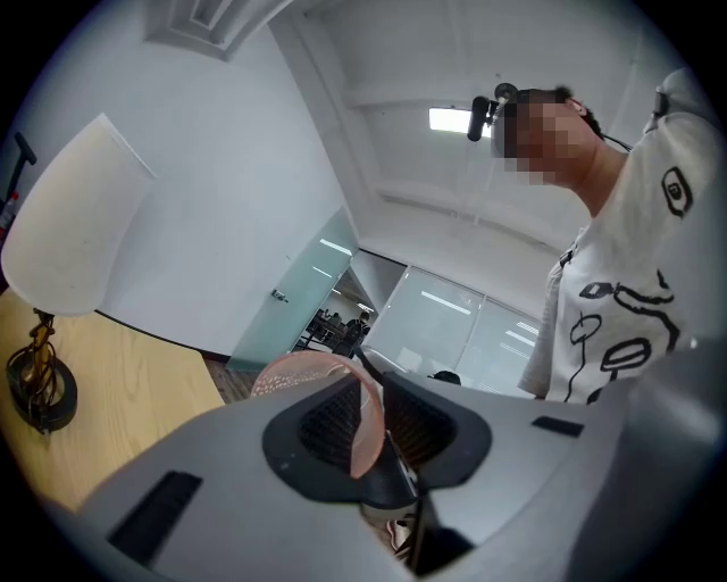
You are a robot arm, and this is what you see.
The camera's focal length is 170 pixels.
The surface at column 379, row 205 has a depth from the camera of 2.91 meters.
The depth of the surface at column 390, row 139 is 1.88 meters.
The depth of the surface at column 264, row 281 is 1.60 meters.
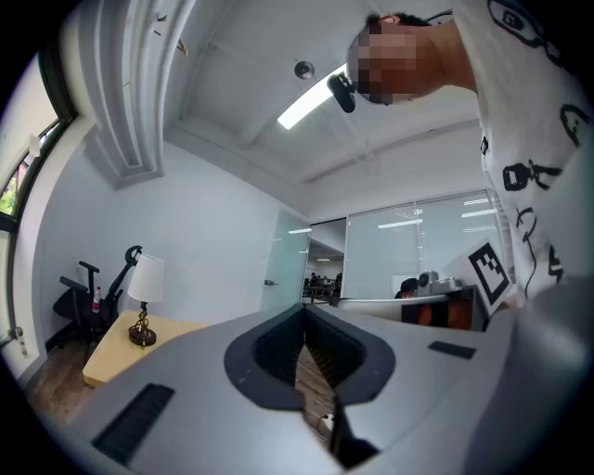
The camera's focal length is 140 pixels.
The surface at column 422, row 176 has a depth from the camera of 1.59 meters.
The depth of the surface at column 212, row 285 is 1.63 meters.
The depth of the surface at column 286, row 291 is 2.40 meters.
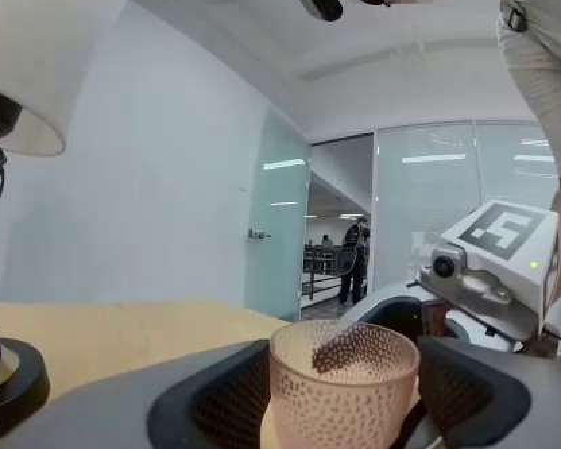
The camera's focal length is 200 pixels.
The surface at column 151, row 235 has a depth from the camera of 1.34 meters.
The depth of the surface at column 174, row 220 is 1.48 meters.
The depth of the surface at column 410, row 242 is 1.70 meters.
